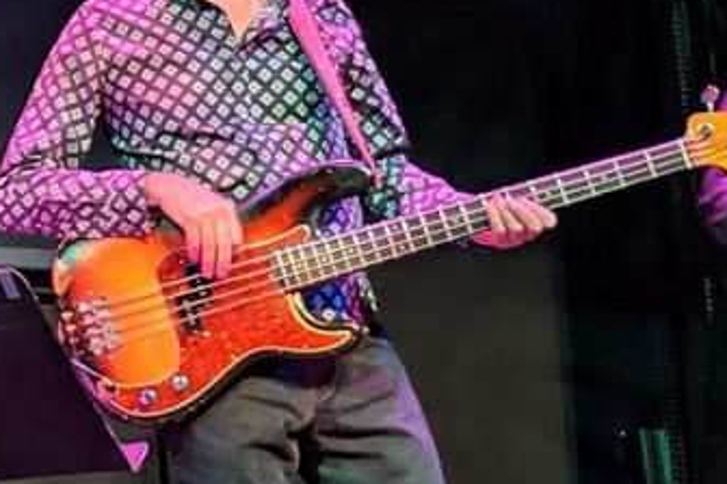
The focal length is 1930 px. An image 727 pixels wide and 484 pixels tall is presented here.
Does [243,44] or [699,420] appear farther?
[699,420]

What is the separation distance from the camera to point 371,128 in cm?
377

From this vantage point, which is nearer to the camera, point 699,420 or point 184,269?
point 184,269

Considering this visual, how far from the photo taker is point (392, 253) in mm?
3514

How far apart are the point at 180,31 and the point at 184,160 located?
262 mm

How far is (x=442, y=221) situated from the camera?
3580 millimetres

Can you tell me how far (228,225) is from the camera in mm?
3394

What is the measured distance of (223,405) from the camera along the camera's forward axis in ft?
11.1

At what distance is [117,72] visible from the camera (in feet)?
11.8

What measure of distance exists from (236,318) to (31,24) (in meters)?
2.56

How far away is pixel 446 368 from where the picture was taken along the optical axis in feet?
19.9

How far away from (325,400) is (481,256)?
9.23 feet

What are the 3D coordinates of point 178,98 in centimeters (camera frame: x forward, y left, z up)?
(357, 34, 27)

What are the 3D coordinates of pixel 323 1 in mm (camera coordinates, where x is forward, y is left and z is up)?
(3822, 79, 477)

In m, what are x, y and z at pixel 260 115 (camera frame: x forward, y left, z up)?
(3.61, 0.19, 0.24)

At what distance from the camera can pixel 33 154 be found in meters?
3.59

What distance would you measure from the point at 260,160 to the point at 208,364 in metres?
0.41

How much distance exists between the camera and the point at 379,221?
368 centimetres

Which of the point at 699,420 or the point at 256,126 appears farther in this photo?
the point at 699,420

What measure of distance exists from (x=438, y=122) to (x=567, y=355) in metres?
0.86

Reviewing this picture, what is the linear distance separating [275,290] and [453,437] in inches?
105
